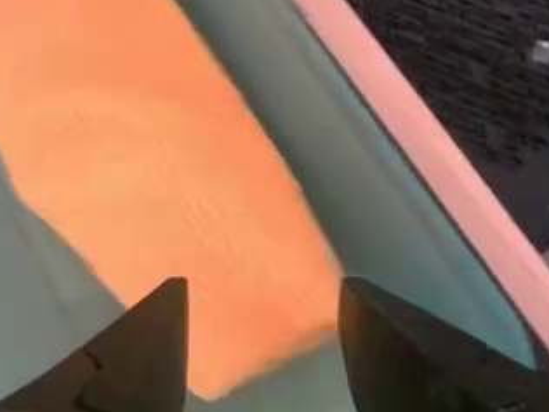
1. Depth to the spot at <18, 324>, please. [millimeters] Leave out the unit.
172
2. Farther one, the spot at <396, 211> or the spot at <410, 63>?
spot at <410, 63>
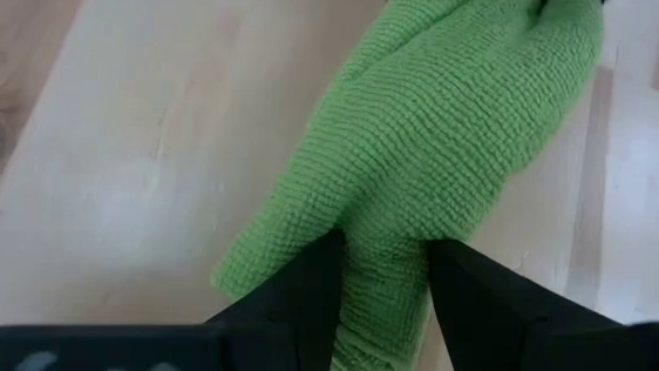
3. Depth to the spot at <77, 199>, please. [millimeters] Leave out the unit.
95
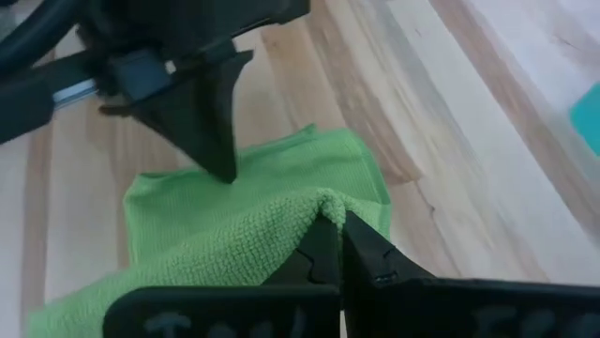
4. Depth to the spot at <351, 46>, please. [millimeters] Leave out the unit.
279
